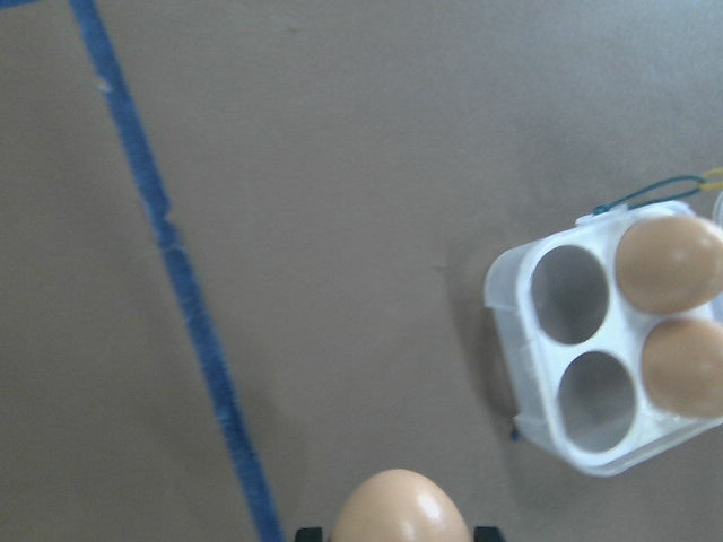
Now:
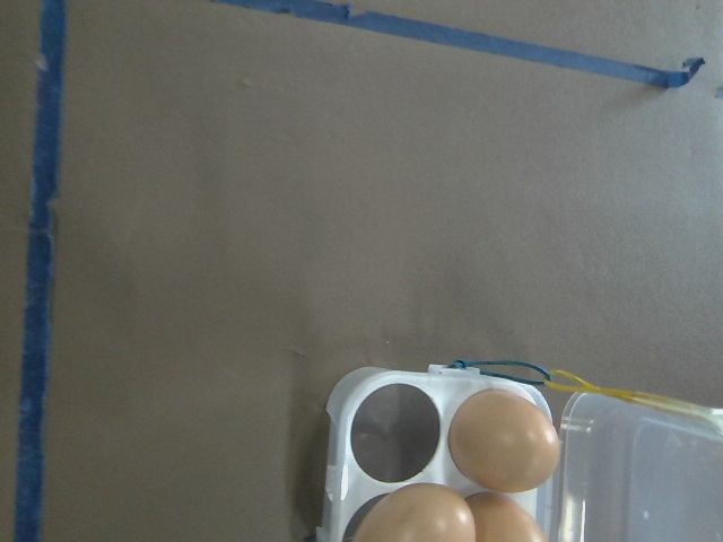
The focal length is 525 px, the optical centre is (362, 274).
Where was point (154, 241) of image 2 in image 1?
[273, 213]
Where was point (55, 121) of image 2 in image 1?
[136, 137]
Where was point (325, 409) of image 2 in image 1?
[484, 304]
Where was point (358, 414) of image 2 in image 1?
[531, 289]
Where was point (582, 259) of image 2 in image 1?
[655, 73]
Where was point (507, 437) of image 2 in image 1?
[680, 255]
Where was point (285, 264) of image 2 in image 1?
[396, 188]
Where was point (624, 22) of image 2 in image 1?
out of view
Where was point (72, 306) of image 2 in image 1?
[232, 302]
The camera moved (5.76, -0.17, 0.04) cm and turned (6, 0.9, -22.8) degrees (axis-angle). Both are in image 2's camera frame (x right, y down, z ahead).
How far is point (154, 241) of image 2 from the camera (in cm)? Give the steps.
In image 1: (273, 213)
Lens distortion: small
With the camera's turn undone = (273, 213) rotated by (-6, -0.9, 22.8) degrees = (285, 236)
Shift in x = 285 - 154 = 131 px
Pixels from centre = 285 - 362 = -77 px
Depth = (focal length · move right - pixels from centre · move ahead) / shift = (525 · 5.76 - (-77) · 0.04) / 131 = (3024 - (-3.08)) / 131 = 3027.08 / 131 = 23.1 cm
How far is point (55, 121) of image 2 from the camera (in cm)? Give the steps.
In image 1: (136, 137)
Lens distortion: small
With the camera's turn undone = (136, 137) rotated by (-6, -0.9, 22.8) degrees = (192, 116)
Shift in x = 192 - 55 = 137 px
Pixels from centre = 192 - 362 = -170 px
Depth = (focal length · move right - pixels from centre · move ahead) / shift = (525 · 5.76 - (-170) · 0.04) / 137 = (3024 - (-6.8)) / 137 = 3030.8 / 137 = 22.1 cm
